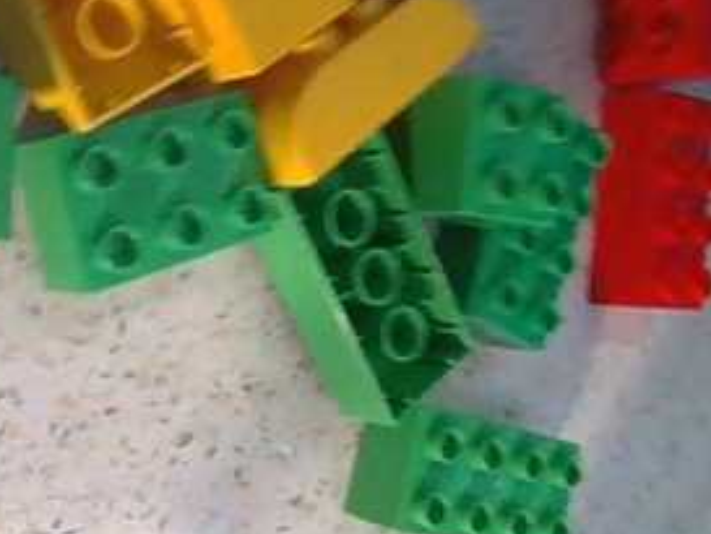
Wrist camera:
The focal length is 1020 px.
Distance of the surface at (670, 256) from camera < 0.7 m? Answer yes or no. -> yes
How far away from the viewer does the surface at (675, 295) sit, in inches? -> about 12.4 in
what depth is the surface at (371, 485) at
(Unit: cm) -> about 25.8 cm
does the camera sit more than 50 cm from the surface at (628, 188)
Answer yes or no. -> no
